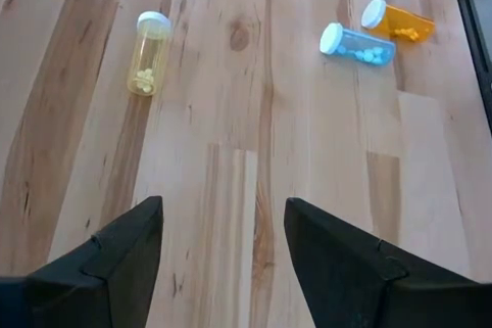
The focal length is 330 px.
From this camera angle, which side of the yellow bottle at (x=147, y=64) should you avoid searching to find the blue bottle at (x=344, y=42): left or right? Left.
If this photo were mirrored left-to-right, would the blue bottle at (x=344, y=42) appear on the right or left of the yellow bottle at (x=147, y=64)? Left.
